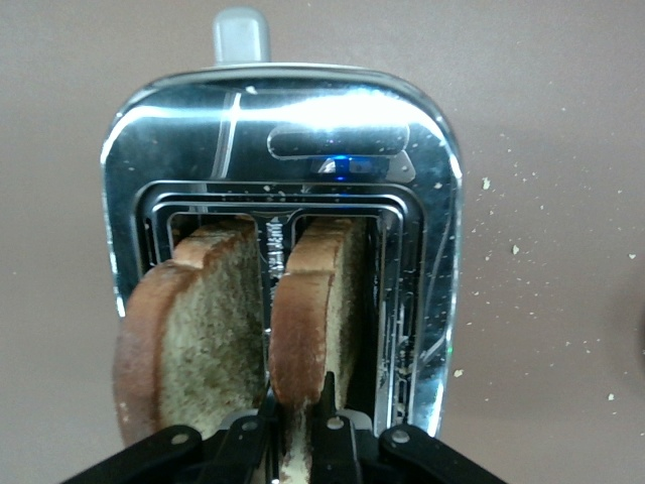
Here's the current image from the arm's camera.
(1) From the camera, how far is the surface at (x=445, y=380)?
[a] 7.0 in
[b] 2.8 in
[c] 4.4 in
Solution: a
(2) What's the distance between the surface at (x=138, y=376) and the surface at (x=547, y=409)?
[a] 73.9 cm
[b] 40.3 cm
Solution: b
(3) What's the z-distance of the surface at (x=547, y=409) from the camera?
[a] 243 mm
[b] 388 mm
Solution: b
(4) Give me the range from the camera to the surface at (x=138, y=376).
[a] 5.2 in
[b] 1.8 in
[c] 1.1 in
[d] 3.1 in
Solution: a
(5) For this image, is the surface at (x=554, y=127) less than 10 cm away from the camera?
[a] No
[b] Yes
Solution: a
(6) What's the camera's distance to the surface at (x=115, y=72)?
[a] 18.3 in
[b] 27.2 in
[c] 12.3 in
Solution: c
